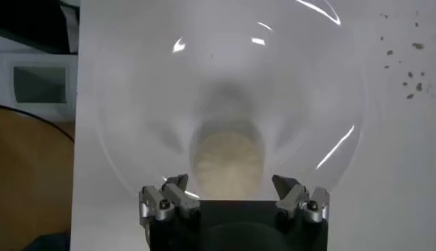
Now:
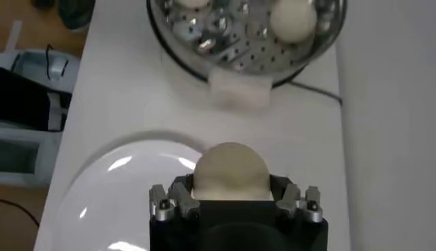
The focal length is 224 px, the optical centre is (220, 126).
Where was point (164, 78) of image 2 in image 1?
out of view
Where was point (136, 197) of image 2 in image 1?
[202, 55]
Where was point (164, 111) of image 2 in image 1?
out of view
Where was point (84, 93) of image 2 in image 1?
out of view
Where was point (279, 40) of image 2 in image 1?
out of view
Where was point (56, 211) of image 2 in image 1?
[93, 80]
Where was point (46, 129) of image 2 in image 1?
[68, 51]
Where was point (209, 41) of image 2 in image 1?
out of view
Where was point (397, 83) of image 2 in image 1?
out of view
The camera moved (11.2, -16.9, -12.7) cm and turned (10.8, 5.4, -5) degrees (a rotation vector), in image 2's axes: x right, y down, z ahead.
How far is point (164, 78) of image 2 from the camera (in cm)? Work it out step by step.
Same point in image 1: out of view, so can't triangulate
Depth ≈ 48.2 cm
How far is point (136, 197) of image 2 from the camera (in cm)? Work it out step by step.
Same point in image 1: (202, 55)
Lens distortion: small
With the camera's turn undone = (202, 55) rotated by (-10.8, -5.4, 5) degrees = (186, 97)
Disparity in y = 97 − 197 = -100 px
Pixels from centre = 97 − 126 = -29 px
Depth = (focal length × move down − pixels from centre × move ahead) / disparity = (224 × (-16.9) − (-29) × (-12.7)) / (-100) = (-3785.6 − 368.3) / (-100) = -4153.9 / (-100) = 41.5 cm
